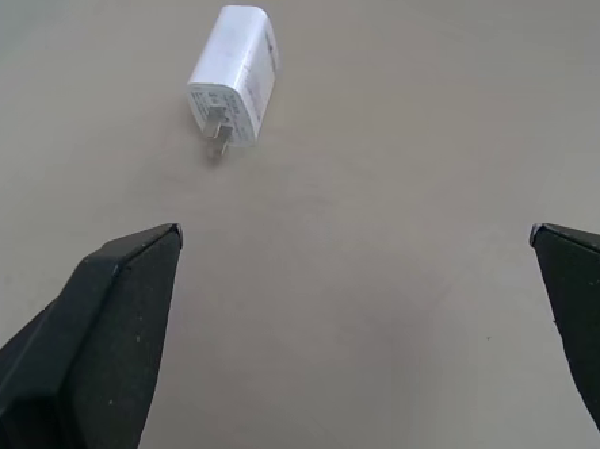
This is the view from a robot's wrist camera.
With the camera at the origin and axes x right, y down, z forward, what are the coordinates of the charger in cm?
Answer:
[-2.4, -4.3, 18.4]
